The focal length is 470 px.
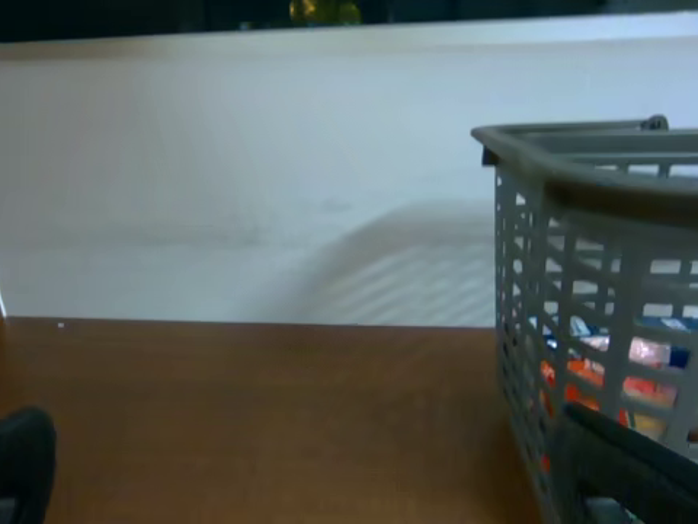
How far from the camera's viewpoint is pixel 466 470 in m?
0.419

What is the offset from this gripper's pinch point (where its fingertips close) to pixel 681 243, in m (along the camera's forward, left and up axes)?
(0.121, -0.153, 0.042)

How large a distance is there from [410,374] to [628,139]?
325mm

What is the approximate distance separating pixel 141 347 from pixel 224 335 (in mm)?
110

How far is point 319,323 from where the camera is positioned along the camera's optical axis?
2.229ft

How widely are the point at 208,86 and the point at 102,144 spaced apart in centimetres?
16.7

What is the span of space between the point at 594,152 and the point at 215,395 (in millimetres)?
451

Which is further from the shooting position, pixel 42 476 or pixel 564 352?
pixel 564 352

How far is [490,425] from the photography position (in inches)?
18.71

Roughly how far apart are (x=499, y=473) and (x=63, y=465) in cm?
40.7

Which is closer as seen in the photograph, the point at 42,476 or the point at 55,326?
the point at 42,476

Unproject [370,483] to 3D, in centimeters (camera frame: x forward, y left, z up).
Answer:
(40.2, -1.7, -18.9)

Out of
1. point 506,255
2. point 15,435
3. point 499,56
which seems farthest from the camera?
point 499,56

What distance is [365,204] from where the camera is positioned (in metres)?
0.615

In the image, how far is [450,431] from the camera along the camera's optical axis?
467 mm

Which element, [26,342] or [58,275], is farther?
[58,275]

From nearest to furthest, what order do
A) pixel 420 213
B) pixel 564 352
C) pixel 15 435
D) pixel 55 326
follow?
pixel 15 435 → pixel 564 352 → pixel 420 213 → pixel 55 326

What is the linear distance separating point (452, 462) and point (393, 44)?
1.473 feet

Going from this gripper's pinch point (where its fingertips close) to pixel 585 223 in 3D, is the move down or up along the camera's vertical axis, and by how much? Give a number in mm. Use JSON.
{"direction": "up", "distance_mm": 53}

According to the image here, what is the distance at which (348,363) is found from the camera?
0.583 m

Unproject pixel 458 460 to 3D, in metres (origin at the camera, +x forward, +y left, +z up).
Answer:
(0.430, -0.098, -0.179)

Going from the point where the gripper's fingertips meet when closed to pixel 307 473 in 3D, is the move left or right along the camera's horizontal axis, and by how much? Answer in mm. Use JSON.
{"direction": "left", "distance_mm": 30}

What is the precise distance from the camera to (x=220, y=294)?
2.196ft

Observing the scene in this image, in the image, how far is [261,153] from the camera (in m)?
0.597

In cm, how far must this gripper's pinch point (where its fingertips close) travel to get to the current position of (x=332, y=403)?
42.6

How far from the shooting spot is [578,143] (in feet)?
1.435

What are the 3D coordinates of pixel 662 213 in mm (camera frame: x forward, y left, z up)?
(212, -135, 21)
